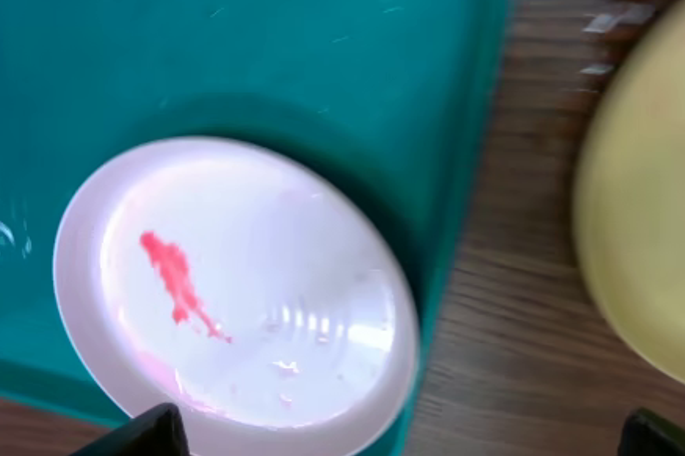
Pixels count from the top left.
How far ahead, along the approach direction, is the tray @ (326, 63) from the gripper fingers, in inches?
The tray @ (326, 63): 6.1 in.
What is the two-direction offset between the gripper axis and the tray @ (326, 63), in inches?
You'd move 1.3 in left and 2.1 in up.
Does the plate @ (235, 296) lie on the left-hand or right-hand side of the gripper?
My answer: left.
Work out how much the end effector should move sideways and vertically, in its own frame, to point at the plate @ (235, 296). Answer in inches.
It's 3.4 in left and 2.4 in down.
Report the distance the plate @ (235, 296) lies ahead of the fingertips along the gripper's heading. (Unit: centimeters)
It's 15.5 cm.
